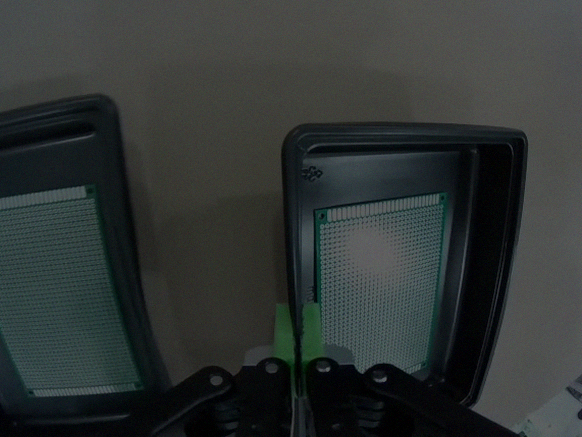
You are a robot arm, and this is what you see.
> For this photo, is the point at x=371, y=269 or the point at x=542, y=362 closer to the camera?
the point at x=371, y=269
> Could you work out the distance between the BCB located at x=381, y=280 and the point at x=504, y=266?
approximately 0.073 metres
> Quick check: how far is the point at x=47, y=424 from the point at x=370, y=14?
approximately 0.315 metres
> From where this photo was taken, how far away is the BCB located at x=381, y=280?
approximately 0.182 metres
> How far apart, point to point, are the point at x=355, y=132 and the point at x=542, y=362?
approximately 0.418 metres
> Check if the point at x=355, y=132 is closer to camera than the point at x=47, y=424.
yes
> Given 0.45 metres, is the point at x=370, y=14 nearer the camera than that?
yes
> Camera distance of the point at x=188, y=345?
approximately 0.193 metres
